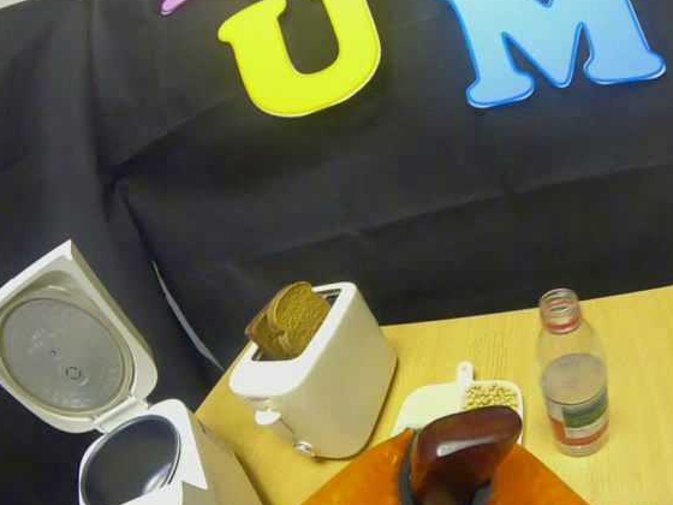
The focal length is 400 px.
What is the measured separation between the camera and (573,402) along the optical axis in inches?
9.93

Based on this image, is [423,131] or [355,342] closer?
[355,342]

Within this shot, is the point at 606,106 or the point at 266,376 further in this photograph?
the point at 606,106

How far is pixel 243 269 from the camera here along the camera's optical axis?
0.871 meters

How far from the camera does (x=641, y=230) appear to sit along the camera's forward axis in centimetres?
53.5

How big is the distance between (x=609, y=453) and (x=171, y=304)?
997mm

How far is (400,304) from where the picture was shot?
80.1 cm

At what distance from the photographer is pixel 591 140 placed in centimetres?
51.6

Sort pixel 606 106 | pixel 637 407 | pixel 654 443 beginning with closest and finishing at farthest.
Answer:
pixel 654 443
pixel 637 407
pixel 606 106

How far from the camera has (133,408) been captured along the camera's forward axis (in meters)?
0.440

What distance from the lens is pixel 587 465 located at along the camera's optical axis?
277mm

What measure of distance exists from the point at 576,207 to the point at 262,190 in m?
0.602

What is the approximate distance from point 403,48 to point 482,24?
0.143 meters

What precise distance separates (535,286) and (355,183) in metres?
0.412

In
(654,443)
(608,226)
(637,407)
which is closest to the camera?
(654,443)

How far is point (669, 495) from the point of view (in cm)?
18.4

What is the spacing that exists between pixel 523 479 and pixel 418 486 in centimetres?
3.2

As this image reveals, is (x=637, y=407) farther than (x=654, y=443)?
Yes

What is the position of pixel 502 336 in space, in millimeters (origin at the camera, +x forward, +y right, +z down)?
(543, 251, 147)

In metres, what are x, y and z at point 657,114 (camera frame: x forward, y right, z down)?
(0.437, 0.503, -0.275)

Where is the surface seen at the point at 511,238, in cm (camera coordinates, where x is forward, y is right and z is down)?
(65.2, 31.3, -3.1)

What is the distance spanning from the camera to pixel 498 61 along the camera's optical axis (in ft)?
1.742

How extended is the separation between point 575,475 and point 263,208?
2.427 feet
